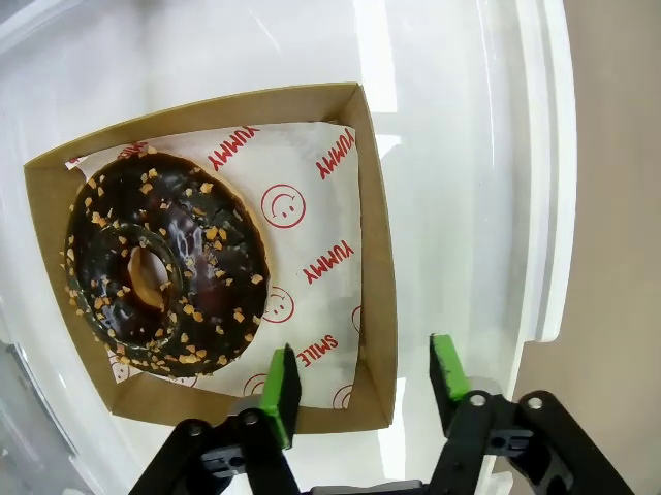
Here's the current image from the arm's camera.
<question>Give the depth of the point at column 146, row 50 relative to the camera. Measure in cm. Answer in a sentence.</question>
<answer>Looking through the camera, the point at column 146, row 50 is about 12.4 cm away.</answer>
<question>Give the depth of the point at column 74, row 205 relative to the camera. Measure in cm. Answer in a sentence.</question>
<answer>Looking through the camera, the point at column 74, row 205 is about 12.7 cm away.</answer>
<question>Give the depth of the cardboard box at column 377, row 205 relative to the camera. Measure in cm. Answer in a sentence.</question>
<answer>Looking through the camera, the cardboard box at column 377, row 205 is about 12.5 cm away.</answer>
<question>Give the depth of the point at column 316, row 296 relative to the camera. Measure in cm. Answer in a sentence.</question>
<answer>Looking through the camera, the point at column 316, row 296 is about 15.8 cm away.</answer>
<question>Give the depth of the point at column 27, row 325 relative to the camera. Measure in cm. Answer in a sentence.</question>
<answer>Looking through the camera, the point at column 27, row 325 is about 18.3 cm away.</answer>
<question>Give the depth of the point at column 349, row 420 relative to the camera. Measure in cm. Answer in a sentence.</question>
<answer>Looking through the camera, the point at column 349, row 420 is about 14.8 cm away.</answer>
